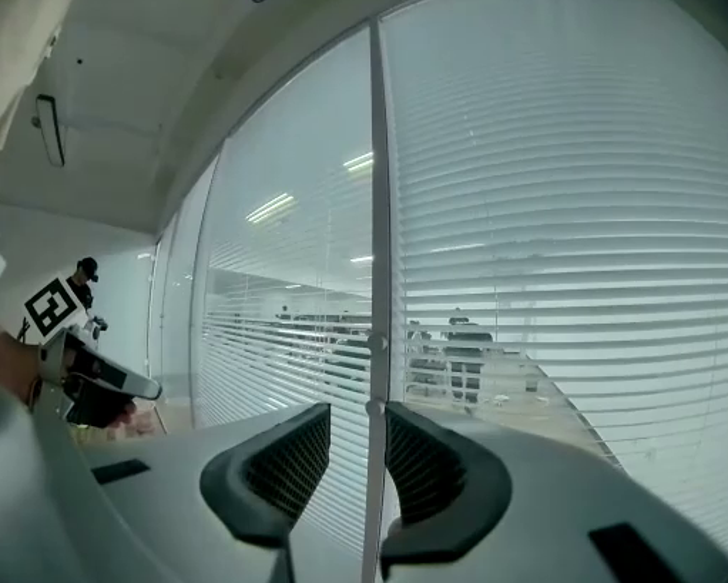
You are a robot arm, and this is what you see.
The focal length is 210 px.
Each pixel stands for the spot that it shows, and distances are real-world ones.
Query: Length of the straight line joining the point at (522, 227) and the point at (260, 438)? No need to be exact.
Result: approx. 317 mm
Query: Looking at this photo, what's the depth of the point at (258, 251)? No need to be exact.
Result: approx. 565 mm
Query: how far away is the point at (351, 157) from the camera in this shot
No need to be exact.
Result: approx. 396 mm
